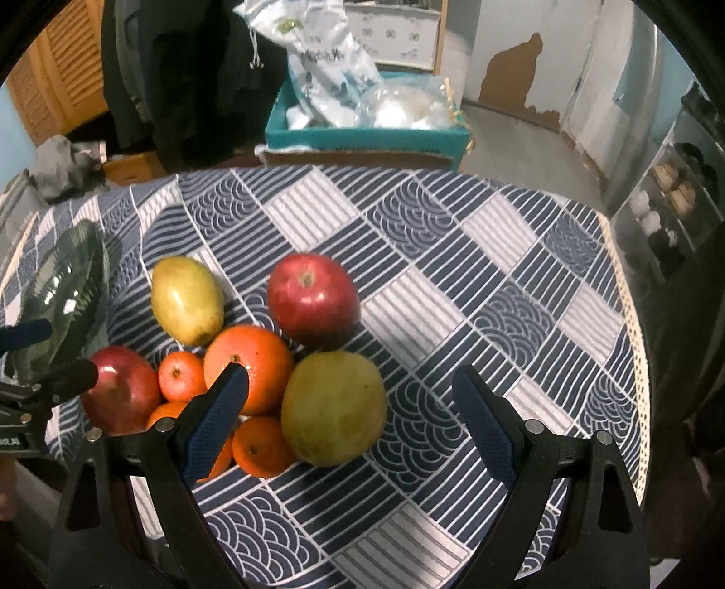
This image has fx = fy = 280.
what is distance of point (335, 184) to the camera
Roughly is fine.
28 cm
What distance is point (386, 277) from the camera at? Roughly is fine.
26 cm
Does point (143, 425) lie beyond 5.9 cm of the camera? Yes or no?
yes
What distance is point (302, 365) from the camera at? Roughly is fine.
17 cm
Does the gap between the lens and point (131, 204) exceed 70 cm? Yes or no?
no
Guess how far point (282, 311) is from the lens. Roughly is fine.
19 cm
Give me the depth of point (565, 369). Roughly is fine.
20 cm
